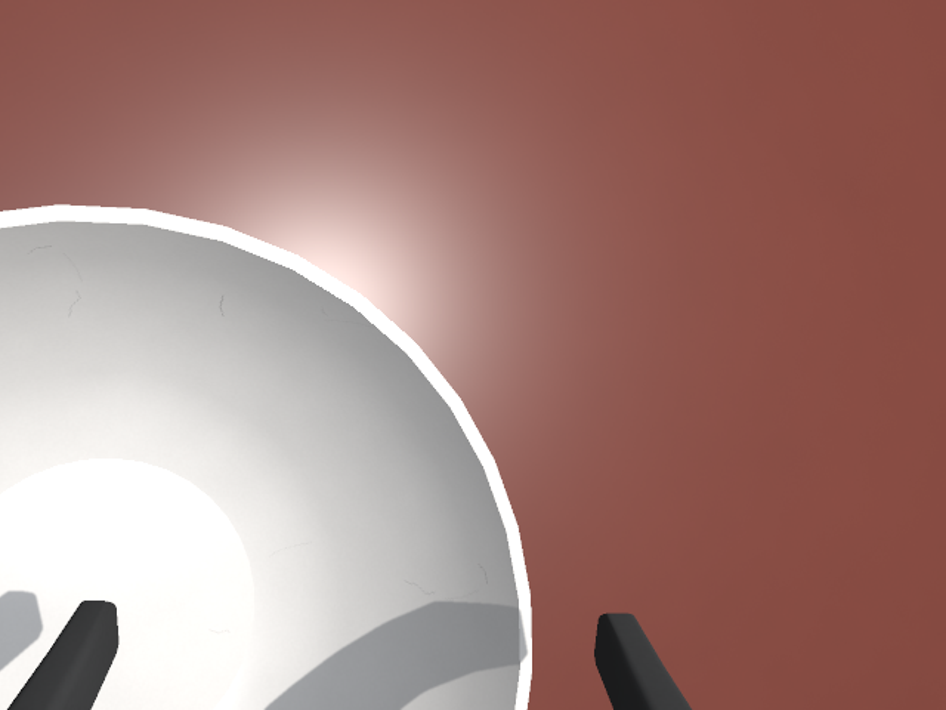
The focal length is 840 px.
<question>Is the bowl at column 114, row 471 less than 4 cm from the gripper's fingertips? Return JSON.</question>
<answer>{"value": false}</answer>
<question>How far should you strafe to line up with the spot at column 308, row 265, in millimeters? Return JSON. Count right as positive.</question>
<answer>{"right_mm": -10}</answer>
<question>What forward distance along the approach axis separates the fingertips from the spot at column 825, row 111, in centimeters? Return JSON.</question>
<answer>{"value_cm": 16.2}</answer>
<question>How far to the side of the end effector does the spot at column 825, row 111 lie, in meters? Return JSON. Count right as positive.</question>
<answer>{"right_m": 0.157}</answer>
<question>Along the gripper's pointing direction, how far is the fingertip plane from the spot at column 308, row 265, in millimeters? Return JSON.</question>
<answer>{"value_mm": 31}</answer>
